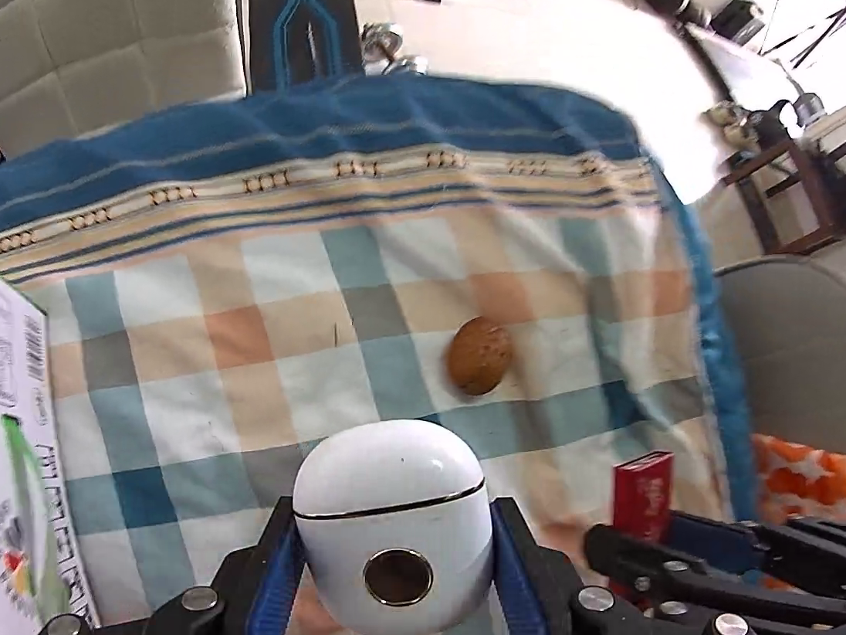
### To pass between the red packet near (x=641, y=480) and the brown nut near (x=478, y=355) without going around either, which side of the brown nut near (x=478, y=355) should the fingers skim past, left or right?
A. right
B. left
A

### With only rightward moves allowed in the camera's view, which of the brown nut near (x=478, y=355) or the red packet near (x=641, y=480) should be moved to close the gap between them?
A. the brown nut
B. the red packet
A

